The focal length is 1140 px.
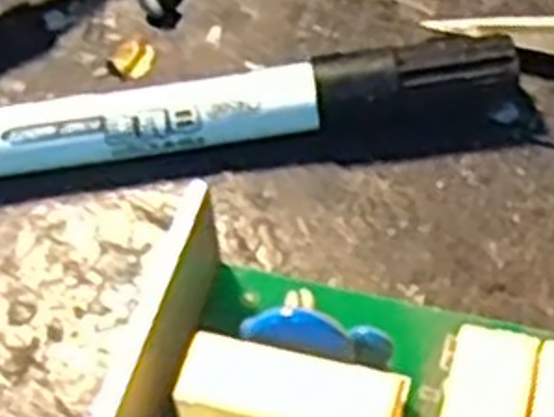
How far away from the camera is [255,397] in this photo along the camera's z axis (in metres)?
0.136

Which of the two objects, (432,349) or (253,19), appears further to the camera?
(253,19)

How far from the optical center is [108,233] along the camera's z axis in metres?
0.248

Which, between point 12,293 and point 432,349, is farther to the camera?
point 12,293

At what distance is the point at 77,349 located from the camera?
0.232m

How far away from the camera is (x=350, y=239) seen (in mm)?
240

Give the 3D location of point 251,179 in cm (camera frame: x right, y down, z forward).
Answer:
(-0.5, -0.6, 25.2)

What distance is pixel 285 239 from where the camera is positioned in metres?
0.242

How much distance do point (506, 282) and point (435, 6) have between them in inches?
3.09

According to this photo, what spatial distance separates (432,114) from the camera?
0.828ft

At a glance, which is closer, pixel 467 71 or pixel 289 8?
pixel 467 71

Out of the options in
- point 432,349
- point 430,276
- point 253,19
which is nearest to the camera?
point 432,349

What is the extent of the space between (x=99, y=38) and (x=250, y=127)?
0.055m

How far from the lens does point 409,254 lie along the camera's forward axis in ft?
0.780

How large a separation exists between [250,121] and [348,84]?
2.3cm

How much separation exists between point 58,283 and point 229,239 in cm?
3.7

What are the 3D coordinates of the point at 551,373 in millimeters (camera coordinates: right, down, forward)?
(33, 20, 135)

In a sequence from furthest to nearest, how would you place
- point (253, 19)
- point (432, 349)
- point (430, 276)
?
point (253, 19) > point (430, 276) > point (432, 349)

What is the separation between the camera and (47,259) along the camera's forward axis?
0.246 meters

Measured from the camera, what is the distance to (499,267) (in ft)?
0.771

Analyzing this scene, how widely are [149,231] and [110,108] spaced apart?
0.090 feet

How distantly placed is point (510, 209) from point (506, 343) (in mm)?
109

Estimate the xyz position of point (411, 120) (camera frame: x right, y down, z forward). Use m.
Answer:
(0.030, -0.020, 0.252)
